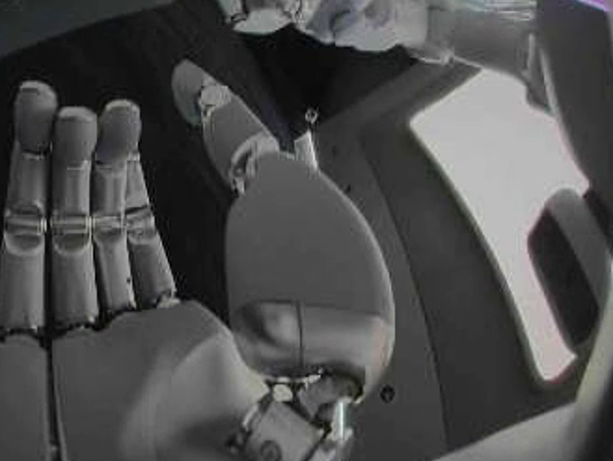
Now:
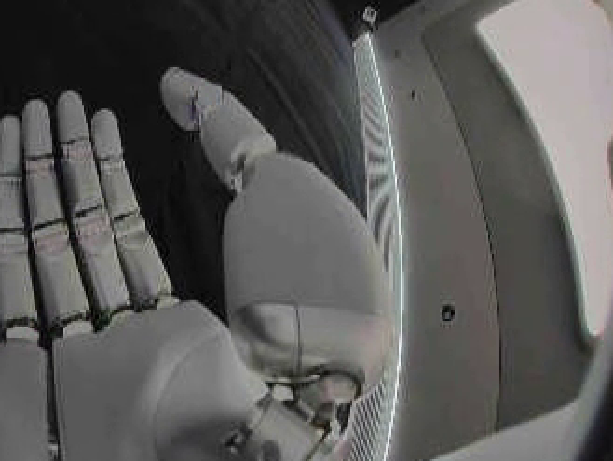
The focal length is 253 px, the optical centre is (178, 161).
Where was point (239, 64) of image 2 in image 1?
[176, 170]
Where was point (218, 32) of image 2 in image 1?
[158, 139]
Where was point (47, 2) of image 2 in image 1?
out of view
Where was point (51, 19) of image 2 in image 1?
out of view
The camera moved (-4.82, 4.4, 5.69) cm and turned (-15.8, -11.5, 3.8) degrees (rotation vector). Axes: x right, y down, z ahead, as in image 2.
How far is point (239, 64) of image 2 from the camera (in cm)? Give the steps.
Same point in image 1: (176, 170)
Lens distortion: too large to triangulate
Estimated depth ≈ 98.2 cm
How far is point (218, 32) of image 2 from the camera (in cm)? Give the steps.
Same point in image 1: (158, 139)
Lens distortion: too large to triangulate
Estimated depth ≈ 94.5 cm
